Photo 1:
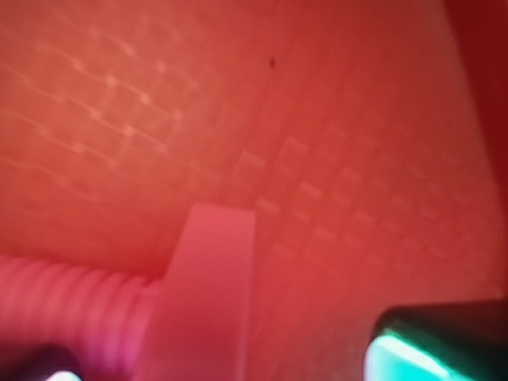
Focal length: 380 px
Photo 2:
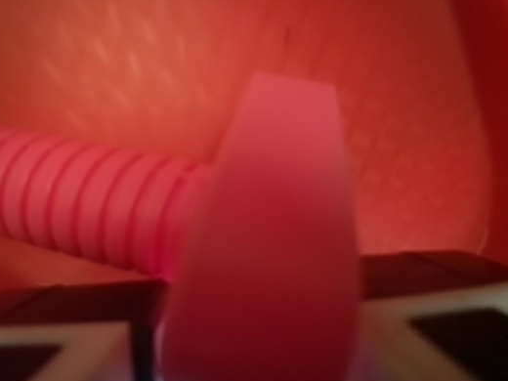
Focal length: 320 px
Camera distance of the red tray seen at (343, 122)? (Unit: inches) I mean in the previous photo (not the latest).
4.2 in
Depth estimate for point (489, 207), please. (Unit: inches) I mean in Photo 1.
4.2 in
